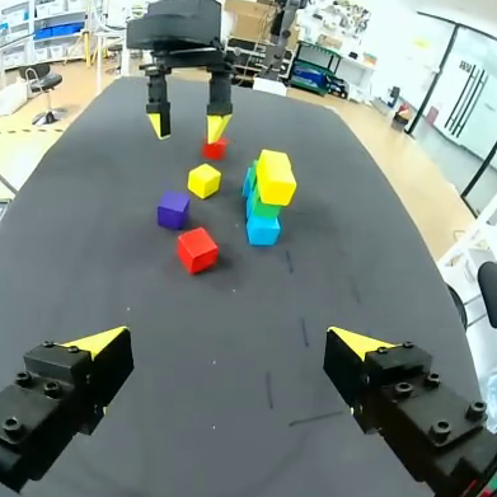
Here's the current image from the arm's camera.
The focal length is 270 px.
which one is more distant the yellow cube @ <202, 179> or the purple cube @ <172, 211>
The yellow cube

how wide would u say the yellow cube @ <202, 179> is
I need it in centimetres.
Approximately 4.2 centimetres

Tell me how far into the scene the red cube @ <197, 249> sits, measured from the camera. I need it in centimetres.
Approximately 26.0 centimetres

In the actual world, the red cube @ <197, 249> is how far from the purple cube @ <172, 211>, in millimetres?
Approximately 60 millimetres

